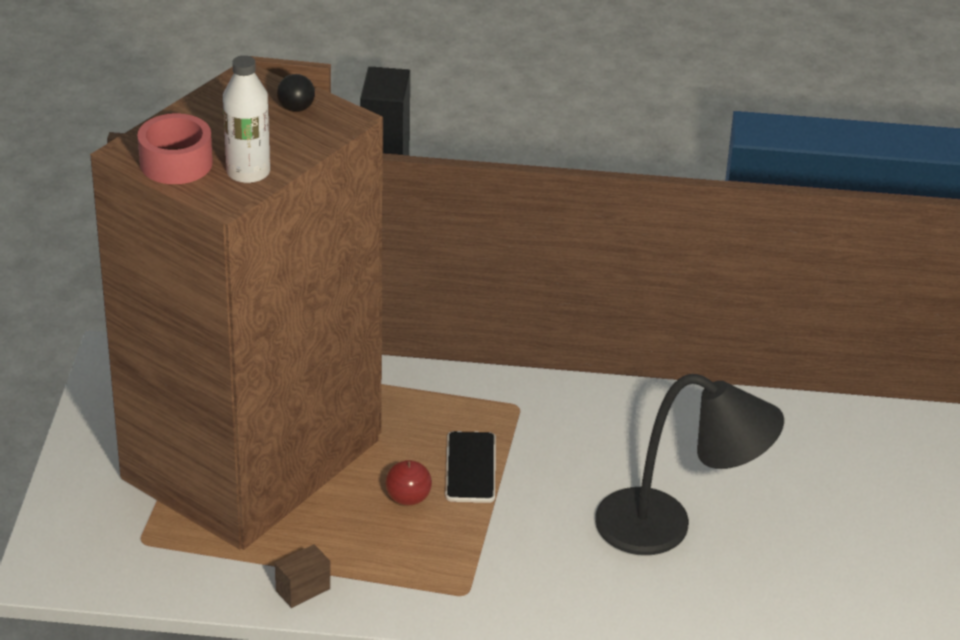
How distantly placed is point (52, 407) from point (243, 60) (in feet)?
6.050

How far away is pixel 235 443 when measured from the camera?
3285 mm

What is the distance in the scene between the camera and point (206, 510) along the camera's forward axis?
341.8 cm

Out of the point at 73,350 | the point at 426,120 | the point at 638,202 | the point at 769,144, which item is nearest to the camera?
the point at 638,202

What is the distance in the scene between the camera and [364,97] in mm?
5032

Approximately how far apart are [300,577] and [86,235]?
2042 mm

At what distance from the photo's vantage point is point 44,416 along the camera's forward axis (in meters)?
4.692

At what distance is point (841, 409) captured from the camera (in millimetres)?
3701

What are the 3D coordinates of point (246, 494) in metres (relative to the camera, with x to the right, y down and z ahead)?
(-0.337, 0.252, 3.356)

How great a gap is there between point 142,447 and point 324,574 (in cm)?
34.6

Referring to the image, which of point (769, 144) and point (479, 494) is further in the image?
point (769, 144)

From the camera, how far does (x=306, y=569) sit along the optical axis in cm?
330.6

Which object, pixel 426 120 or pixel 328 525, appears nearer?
pixel 328 525

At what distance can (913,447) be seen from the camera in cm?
363.5

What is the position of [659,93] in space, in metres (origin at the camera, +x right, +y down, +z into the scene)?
(0.438, -0.553, 5.679)

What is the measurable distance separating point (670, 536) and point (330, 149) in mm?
780

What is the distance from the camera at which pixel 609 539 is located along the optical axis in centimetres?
343.6
